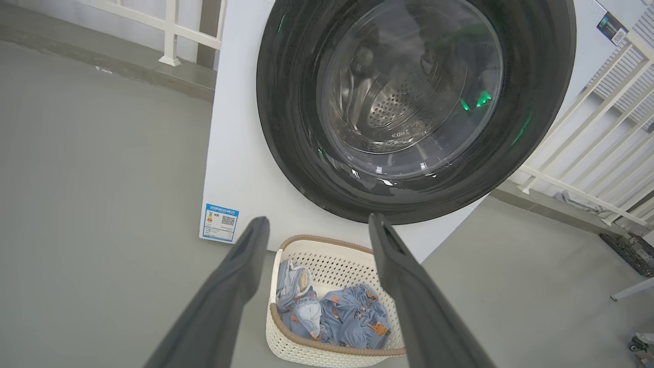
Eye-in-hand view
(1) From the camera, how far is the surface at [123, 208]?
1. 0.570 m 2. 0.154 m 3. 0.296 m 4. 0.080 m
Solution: 1.
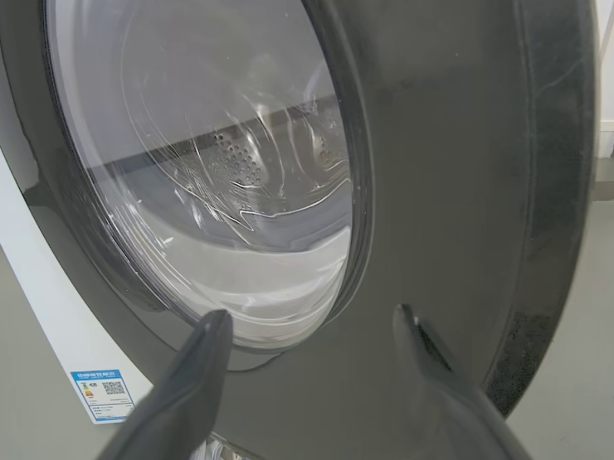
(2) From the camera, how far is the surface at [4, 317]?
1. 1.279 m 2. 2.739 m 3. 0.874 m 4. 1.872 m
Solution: 3.
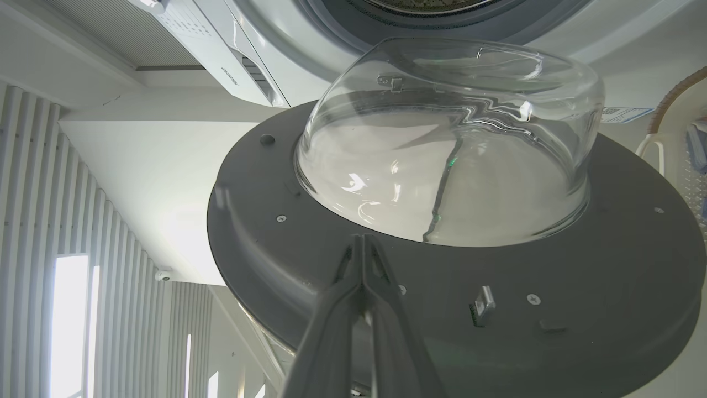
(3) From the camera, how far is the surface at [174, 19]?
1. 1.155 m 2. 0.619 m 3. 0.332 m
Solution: 3.
